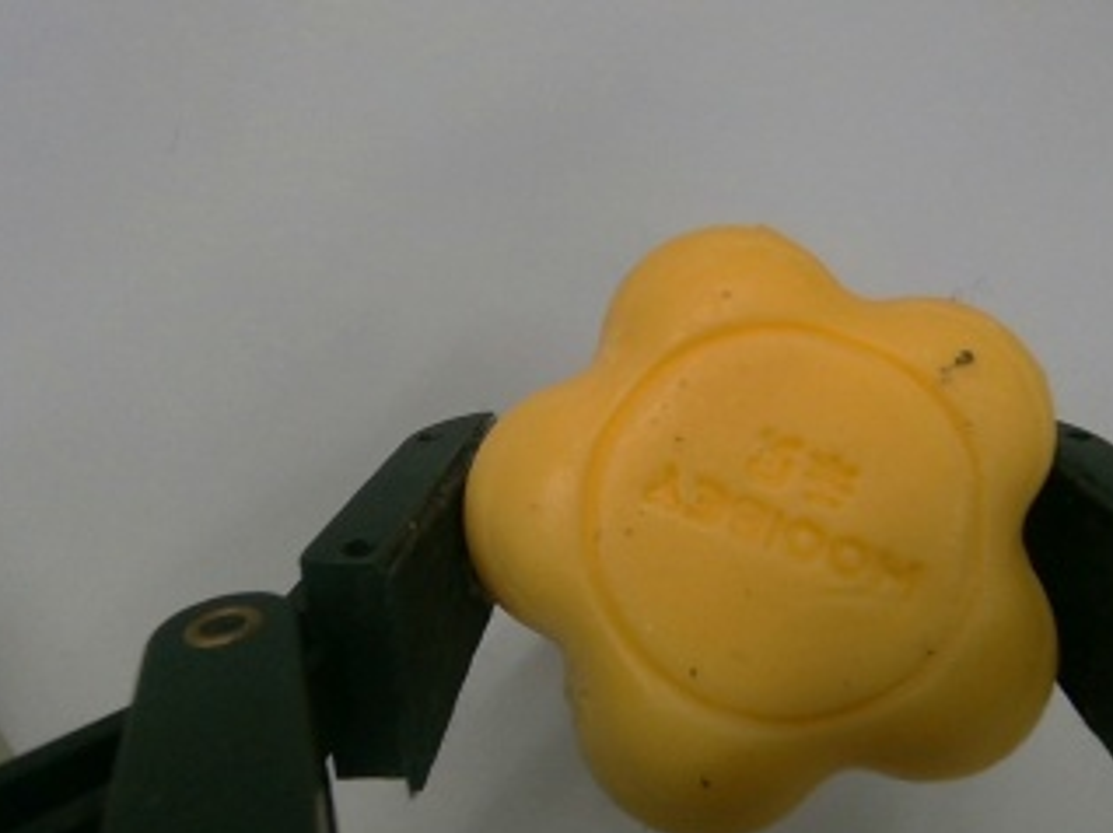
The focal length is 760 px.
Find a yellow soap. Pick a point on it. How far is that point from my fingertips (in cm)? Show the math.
Where the fingertips would meet: pixel (726, 470), depth: about 11.4 cm
Yellow soap: pixel (750, 498), depth: about 6.8 cm
Ahead = object depth - fingertip depth = 6.8 - 11.4 = -4.6 cm
Right of the fingertips: about -0.2 cm
Down from the fingertips: about 0.0 cm
Straight-line distance = sqrt(ahead^2 + right^2 + down^2) = sqrt((-4.6)^2 + (-0.2)^2 + 0.0^2) = 4.6 cm
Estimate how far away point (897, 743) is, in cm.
7.0
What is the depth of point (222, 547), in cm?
14.5
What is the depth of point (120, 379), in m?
0.158
